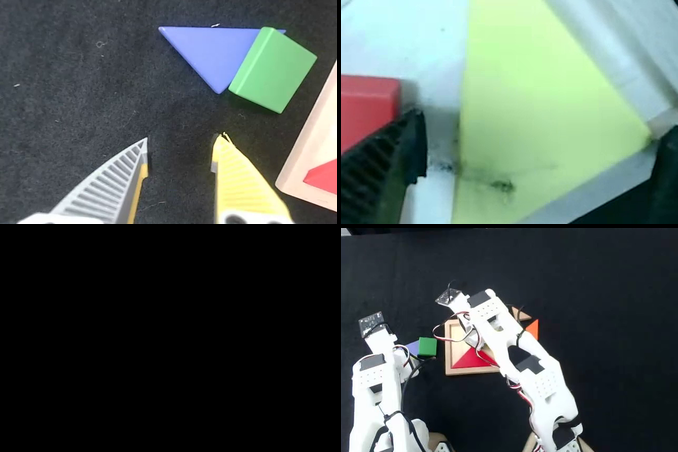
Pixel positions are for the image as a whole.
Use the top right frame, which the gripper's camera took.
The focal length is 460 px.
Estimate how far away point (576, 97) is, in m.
0.129
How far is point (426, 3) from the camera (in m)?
0.119
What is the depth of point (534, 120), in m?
0.133
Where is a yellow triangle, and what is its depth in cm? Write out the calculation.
Location: (529, 82)
Edges: (462, 92), (628, 104)
Size in the image = sqrt((628 - 462)**2 + (104 - 92)**2) = 166 px
Physical size ~ 4.7 cm
Distance = focal length * physical size / size in the image = 460 * 4.7 / 166 = 13.0 cm
